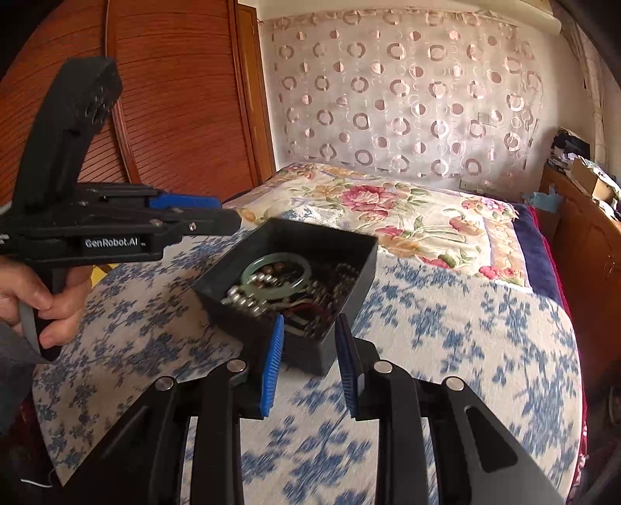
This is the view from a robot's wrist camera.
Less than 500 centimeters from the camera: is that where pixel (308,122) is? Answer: Yes.
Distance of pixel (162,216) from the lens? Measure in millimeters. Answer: 106 millimeters, roughly.
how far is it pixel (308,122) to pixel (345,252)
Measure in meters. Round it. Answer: I'd say 2.06 meters.
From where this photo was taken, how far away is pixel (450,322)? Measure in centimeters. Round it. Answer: Somewhere near 20 centimeters.
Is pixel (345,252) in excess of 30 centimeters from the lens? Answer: No.
